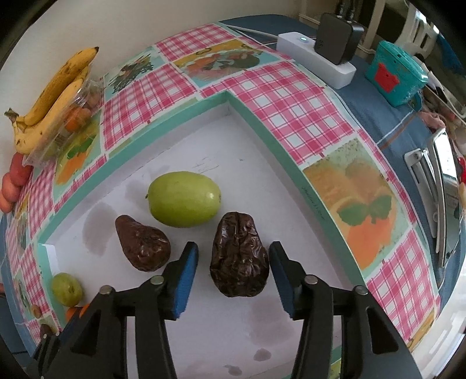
Would the white power strip lead if the dark wrinkled fruit located at [240, 258] and the white power strip got reeled in toward the camera together? No
Consider two claims. First: the green fruit located at [183, 199] is farther from the lens than the white power strip. Second: the white power strip is farther from the lens than the green fruit located at [183, 199]. Which one is correct, the first claim or the second claim? The second claim
Is there more horizontal room between the white power strip and the right edge of the photo than between it and the left edge? No
Sliding the white power strip straight sideways out of the frame, which way is the longer trip, left or right? Left
Plotting raw top-origin pixel (x, y) centers on a standard y-up chart, which point sits nearer the chart's top, the dark wrinkled fruit located at [240, 258] or the white power strip? The dark wrinkled fruit
Sweeping a ruler's edge top-to-bottom across the picture, which object does it meet first, the green fruit located at [183, 199] or the dark wrinkled fruit located at [240, 258]? The green fruit
